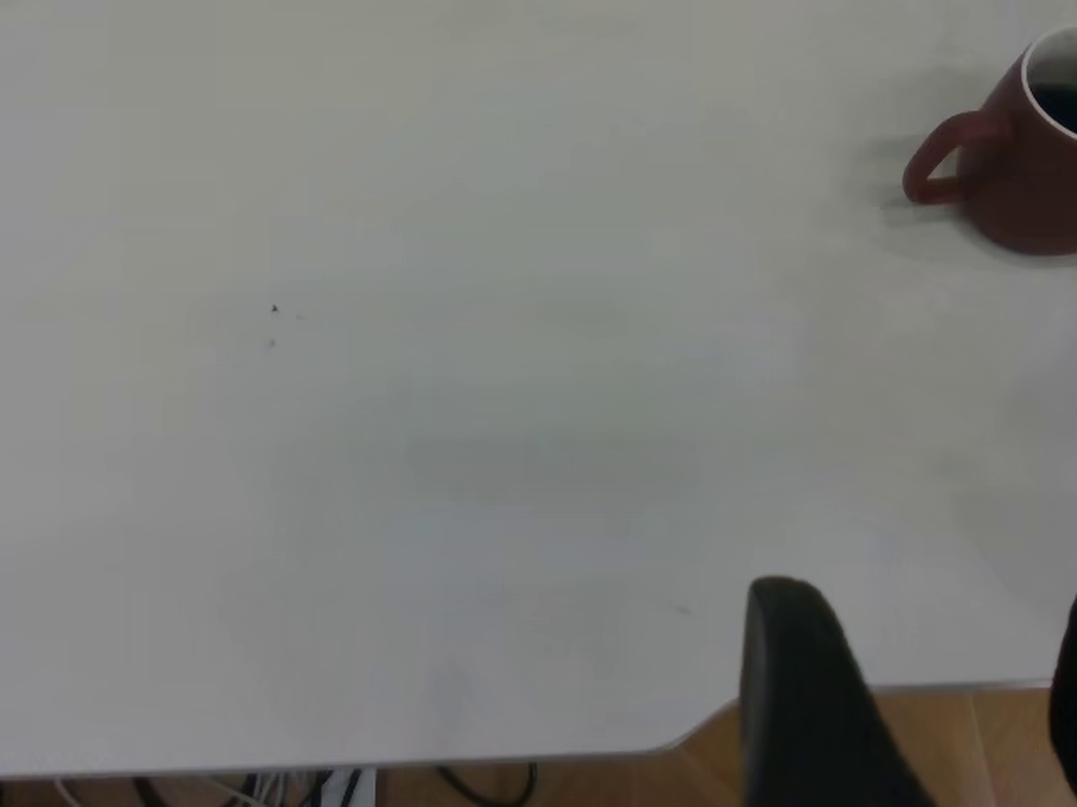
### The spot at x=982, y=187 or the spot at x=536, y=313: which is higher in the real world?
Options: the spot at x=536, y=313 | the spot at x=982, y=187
the spot at x=982, y=187

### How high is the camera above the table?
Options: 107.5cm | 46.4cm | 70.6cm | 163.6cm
46.4cm

